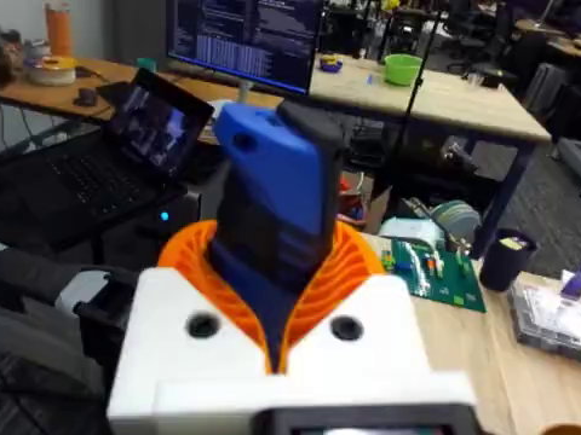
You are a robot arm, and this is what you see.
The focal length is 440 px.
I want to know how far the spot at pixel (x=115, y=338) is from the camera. roughly 392 millimetres
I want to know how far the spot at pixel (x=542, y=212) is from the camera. roughly 3757 millimetres
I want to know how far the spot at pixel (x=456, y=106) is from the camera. roughly 2620 millimetres
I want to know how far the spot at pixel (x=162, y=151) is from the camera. roughly 988 millimetres
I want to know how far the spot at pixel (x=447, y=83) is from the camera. roughly 3077 millimetres
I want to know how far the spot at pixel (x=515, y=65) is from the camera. roughly 6027 millimetres
